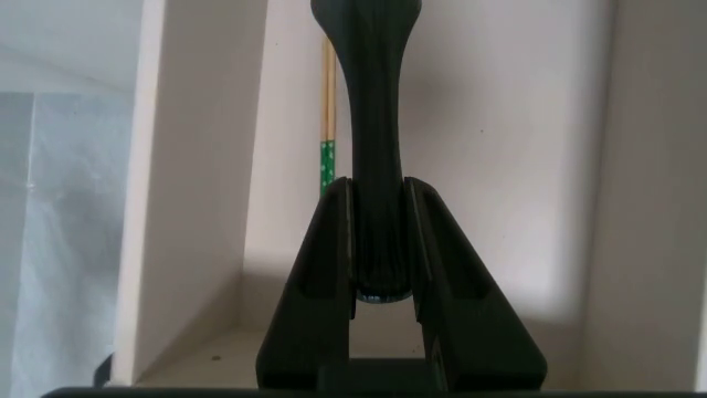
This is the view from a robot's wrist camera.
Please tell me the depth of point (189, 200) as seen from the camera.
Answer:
11.7 inches
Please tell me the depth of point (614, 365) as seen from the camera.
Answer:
10.3 inches
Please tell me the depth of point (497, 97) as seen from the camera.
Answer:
13.4 inches
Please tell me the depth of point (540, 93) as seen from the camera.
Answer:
13.0 inches
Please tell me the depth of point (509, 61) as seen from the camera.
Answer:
13.0 inches
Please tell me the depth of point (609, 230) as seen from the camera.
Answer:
11.6 inches
